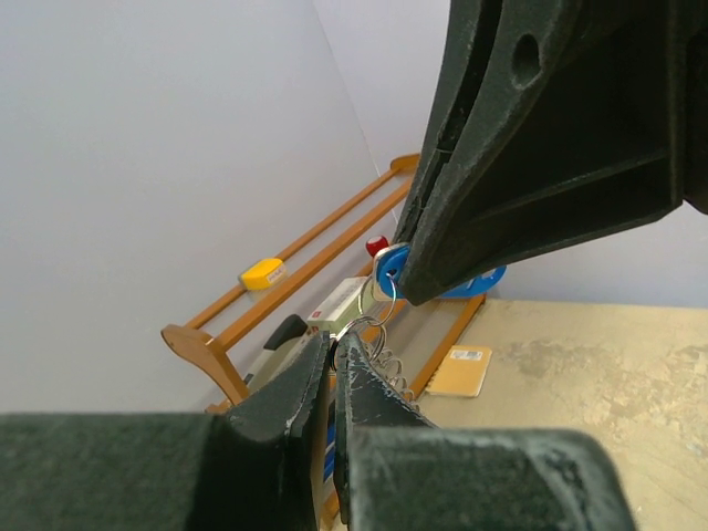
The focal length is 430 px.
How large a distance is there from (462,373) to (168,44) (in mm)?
634

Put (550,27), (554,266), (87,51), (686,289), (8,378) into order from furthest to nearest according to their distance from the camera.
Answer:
(554,266), (686,289), (87,51), (8,378), (550,27)

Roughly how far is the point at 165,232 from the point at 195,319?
15.1 cm

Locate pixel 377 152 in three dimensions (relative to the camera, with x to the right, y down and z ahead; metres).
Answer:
(0.036, -0.233, 0.856)

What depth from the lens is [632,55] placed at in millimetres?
89

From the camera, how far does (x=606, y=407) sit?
531 mm

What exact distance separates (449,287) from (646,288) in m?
0.691

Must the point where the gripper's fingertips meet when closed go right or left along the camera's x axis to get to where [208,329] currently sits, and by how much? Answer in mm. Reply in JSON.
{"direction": "left", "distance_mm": 161}

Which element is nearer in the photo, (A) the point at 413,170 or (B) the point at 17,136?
(B) the point at 17,136

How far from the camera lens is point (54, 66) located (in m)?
0.485

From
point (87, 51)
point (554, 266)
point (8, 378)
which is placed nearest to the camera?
point (8, 378)

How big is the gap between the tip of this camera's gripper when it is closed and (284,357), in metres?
0.439

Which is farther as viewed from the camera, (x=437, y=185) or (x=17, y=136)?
(x=17, y=136)

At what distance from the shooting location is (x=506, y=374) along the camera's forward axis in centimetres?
64.2

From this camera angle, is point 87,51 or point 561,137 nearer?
point 561,137

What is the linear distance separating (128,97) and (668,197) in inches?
23.86

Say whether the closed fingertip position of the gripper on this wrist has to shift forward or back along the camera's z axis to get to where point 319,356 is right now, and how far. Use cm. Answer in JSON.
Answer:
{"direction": "back", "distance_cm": 3.3}

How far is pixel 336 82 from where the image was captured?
0.806 metres

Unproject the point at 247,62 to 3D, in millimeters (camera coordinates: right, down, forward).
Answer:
(-175, -322, 666)

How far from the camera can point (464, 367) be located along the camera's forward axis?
26.74 inches

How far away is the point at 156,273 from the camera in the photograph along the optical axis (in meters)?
0.570

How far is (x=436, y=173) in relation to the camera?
0.118m

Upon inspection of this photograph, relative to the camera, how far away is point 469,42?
99 millimetres

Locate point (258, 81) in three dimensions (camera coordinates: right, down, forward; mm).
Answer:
(-161, -299, 682)

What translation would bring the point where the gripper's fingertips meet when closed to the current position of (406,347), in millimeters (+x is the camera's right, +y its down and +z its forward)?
(94, 119, 639)

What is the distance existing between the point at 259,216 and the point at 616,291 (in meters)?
0.600

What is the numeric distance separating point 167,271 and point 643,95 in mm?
586
